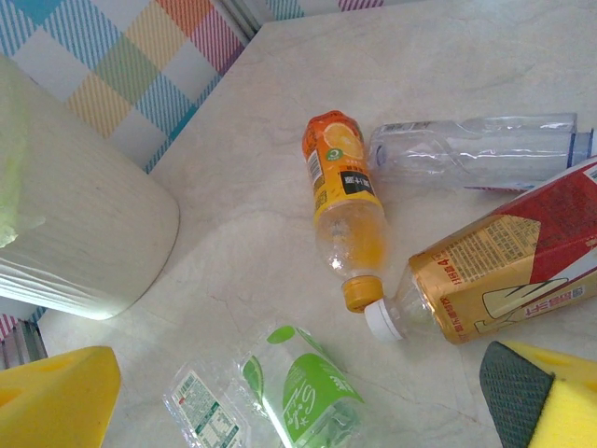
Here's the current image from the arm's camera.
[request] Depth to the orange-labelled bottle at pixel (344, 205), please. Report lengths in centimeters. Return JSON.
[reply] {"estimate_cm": 30.3}
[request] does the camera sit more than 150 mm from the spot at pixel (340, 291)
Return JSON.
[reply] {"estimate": true}
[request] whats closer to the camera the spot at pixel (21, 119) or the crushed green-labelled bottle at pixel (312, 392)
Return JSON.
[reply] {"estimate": "crushed green-labelled bottle at pixel (312, 392)"}
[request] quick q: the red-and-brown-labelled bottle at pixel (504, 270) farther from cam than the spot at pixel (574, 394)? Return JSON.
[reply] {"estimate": true}
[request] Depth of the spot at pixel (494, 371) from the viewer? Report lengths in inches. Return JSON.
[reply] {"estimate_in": 3.4}
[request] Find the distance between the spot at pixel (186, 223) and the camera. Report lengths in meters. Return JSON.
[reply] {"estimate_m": 0.527}
